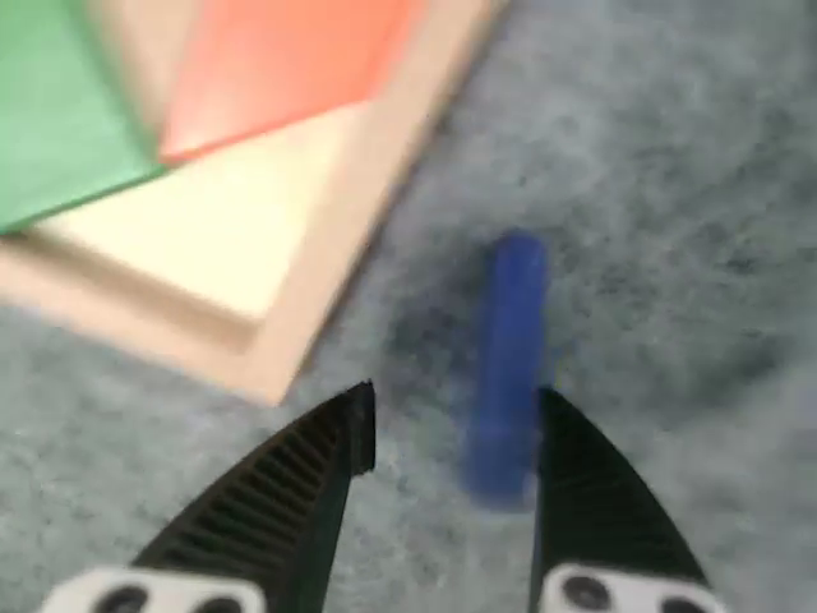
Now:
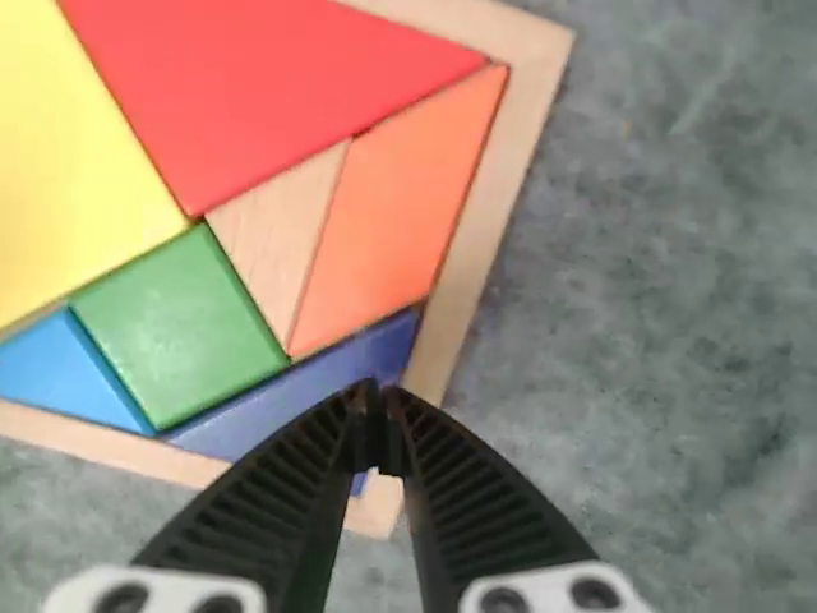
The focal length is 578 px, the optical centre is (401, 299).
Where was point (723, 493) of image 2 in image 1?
[681, 405]
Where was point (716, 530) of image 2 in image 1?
[662, 441]
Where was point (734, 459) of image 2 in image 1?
[706, 371]
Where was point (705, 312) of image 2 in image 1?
[726, 190]
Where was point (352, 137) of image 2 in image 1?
out of view
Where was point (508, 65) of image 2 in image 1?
out of view
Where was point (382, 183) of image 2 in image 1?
out of view
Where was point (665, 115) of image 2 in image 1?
out of view
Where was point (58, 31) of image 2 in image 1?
out of view
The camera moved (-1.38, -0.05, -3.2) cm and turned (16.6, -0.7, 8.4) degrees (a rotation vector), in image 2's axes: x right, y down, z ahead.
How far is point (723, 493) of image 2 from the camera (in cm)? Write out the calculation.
Match in image 1: (681, 405)
Lens distortion: small
With the camera's turn undone = (681, 405) rotated by (-16.6, 0.7, -8.4) degrees = (743, 545)
Parallax in y = 545 - 493 = 52 px
Pixels from centre = 545 - 299 = 246 px
Depth = (focal length · move down - pixels from centre · move ahead) / parallax = (578 · (-0.05) - 246 · (-3.2)) / 52 = (-28.9 - (-787.2)) / 52 = 758.3 / 52 = 14.6 cm
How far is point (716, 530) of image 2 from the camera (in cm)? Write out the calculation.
Match in image 1: (662, 441)
Lens distortion: small
With the camera's turn undone = (662, 441) rotated by (-16.6, 0.7, -8.4) degrees = (734, 591)
Parallax in y = 591 - 530 = 61 px
Pixels from centre = 591 - 299 = 292 px
Depth = (focal length · move down - pixels from centre · move ahead) / parallax = (578 · (-0.05) - 292 · (-3.2)) / 61 = (-28.9 - (-934.4)) / 61 = 905.5 / 61 = 14.8 cm
